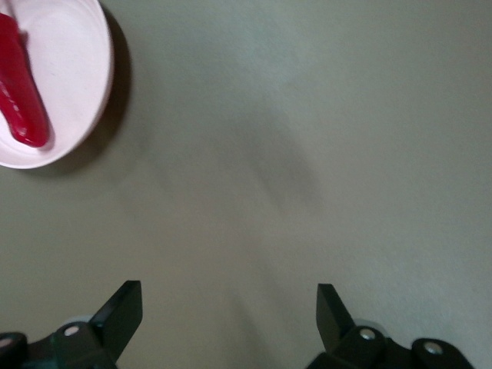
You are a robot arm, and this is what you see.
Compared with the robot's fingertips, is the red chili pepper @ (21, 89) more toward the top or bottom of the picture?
top

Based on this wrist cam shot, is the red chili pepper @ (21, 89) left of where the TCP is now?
yep

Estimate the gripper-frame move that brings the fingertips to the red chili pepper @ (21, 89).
left by 0.206m, then up by 0.145m, then forward by 0.130m

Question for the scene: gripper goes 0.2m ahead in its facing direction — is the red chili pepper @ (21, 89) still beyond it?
nope

